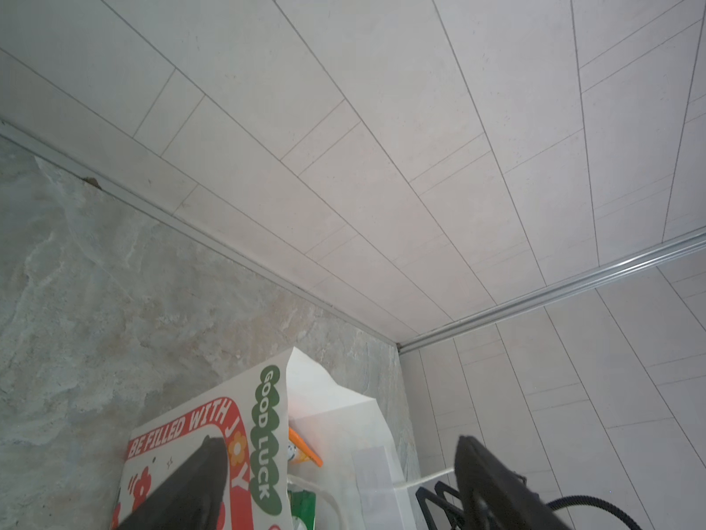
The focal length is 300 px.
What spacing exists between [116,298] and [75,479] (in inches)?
7.41

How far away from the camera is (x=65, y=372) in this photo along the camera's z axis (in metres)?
0.30

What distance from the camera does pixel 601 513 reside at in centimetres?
61.9

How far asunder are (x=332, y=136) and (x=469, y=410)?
777 millimetres

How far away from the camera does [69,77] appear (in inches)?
13.62

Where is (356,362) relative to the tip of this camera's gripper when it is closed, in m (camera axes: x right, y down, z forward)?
(0.011, 0.181, 0.657)

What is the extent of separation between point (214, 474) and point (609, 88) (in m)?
0.60

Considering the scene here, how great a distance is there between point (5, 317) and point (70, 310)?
0.167 ft

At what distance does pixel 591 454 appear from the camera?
0.66m

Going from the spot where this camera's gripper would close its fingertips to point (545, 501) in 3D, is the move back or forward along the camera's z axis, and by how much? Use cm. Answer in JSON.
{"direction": "back", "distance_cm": 3.1}

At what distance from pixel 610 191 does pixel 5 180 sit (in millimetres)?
922

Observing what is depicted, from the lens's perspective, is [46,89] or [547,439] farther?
[547,439]

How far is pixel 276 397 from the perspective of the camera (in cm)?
19.0

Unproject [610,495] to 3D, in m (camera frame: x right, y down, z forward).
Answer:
(0.546, 0.454, 0.620)

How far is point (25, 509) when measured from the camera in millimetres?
237

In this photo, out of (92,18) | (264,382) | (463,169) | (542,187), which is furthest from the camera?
(542,187)

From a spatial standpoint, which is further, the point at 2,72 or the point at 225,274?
the point at 225,274

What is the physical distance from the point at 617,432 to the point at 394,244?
2.059 feet

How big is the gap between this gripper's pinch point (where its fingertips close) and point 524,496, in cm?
5.1

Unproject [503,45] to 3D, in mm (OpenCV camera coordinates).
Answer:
(181, -247, 381)

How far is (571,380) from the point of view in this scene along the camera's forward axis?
28.99 inches

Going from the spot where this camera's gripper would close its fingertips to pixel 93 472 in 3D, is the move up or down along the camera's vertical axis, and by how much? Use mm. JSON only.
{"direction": "down", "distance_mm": 143}

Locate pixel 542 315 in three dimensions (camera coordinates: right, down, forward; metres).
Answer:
(0.523, 0.133, 0.830)

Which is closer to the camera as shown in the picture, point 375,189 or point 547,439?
point 375,189

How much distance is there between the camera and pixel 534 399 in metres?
0.76

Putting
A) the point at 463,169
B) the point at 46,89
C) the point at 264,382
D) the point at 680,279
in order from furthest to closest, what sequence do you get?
the point at 680,279, the point at 463,169, the point at 46,89, the point at 264,382

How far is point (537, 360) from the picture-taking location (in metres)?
0.80
